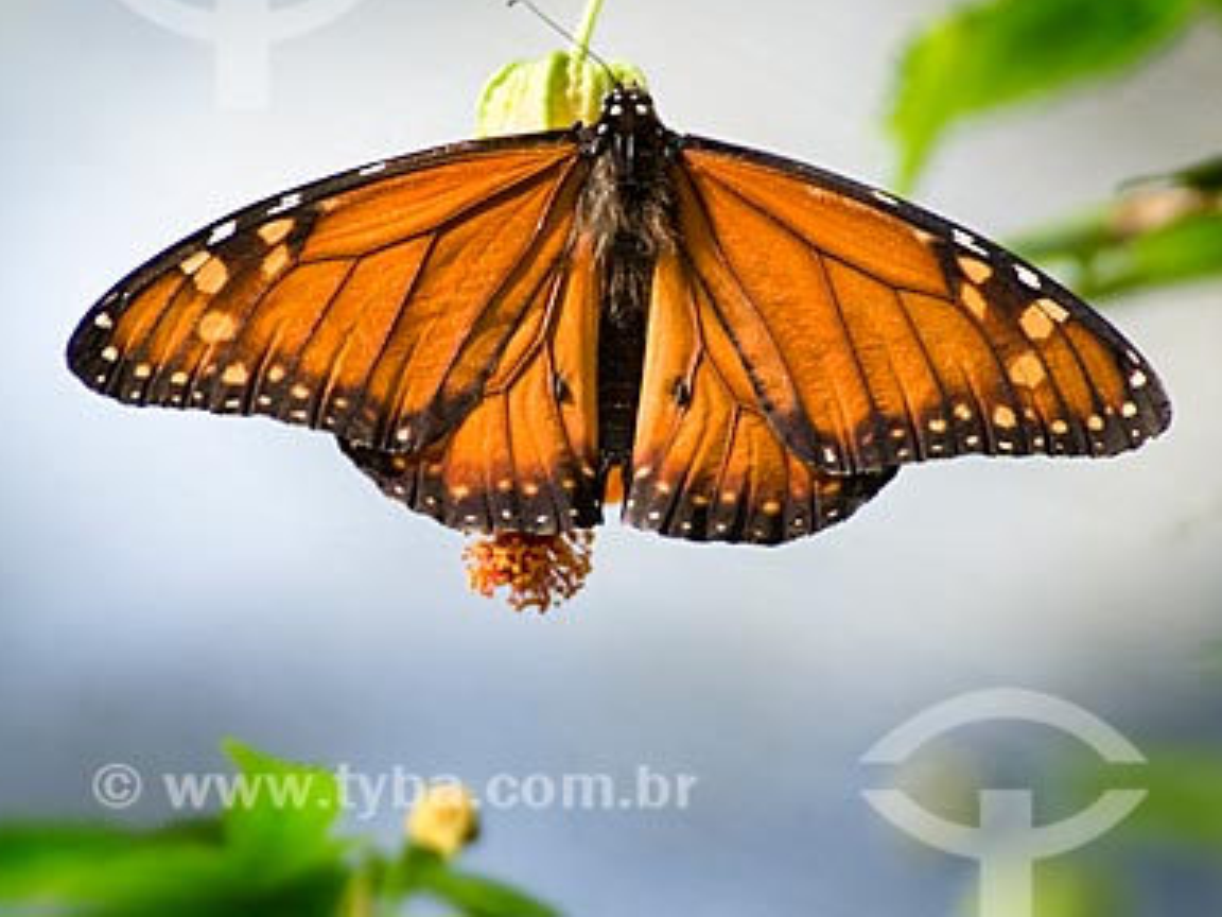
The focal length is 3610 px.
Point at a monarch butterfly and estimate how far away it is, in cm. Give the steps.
Location: (622, 335)
Endpoints: (97, 307), (1156, 383)
Span in the image = sqrt((1156 - 97)^2 + (383 - 307)^2) = 1062 px
Physical span ≈ 8.8 cm
Distance from the camera = focal length * physical span / span in the image = 3610 * 8.8 / 1062 = 29.9 cm
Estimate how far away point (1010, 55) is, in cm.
24.2
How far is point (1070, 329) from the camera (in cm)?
28.9
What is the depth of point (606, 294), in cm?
30.5
